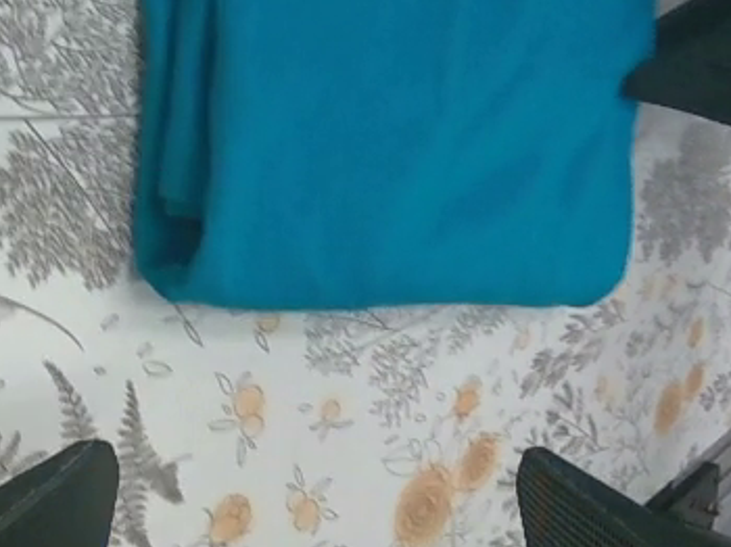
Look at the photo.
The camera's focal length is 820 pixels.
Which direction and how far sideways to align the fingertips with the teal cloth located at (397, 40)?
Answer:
1.1in right
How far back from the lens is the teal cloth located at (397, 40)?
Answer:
10.8in
